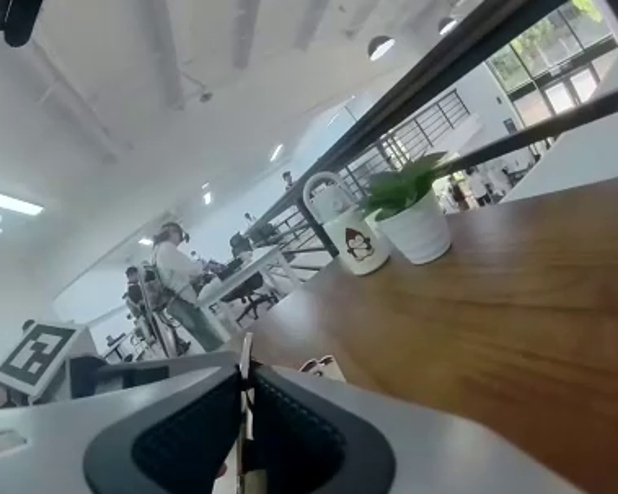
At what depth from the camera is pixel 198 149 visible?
137.91 inches

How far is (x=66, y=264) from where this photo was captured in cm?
282.9

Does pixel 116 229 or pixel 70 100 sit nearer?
pixel 70 100

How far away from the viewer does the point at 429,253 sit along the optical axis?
0.379 meters

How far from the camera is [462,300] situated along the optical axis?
10.52 inches

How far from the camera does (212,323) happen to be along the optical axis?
172.9cm

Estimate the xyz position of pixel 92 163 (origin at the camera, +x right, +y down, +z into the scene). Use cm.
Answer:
(-328.2, -134.5, 278.9)

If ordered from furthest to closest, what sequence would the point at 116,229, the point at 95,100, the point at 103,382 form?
the point at 116,229 → the point at 95,100 → the point at 103,382

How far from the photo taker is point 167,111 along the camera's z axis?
3.122 metres

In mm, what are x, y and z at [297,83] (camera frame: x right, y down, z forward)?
(-91, -2838, 3903)

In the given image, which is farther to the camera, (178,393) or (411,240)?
(411,240)

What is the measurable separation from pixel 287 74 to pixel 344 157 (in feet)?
13.098

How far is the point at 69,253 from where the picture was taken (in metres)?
2.831

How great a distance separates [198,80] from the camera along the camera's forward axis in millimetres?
3014

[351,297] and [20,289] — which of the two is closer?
[351,297]

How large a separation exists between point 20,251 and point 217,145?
392.1 cm

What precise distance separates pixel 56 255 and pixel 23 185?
4.528ft

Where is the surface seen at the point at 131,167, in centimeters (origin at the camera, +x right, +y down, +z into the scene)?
(-268.4, -127.7, 307.7)

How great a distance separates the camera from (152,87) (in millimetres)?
2580

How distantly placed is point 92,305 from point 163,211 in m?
2.285

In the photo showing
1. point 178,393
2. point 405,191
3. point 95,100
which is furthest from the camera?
point 95,100

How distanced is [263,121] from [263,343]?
411.6cm

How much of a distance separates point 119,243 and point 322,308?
4.058m
